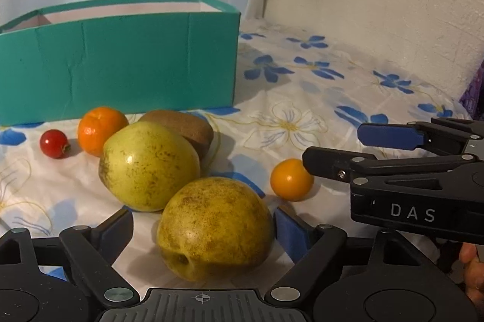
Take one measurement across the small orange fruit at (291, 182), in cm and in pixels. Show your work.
Actual size ≈ 3.3 cm
Endpoints: (278, 163), (304, 199)
Size in the image = √((304 - 278)² + (199 - 163)²) = 44 px
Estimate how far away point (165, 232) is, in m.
0.12
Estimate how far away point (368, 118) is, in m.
0.32
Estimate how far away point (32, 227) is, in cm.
16.9
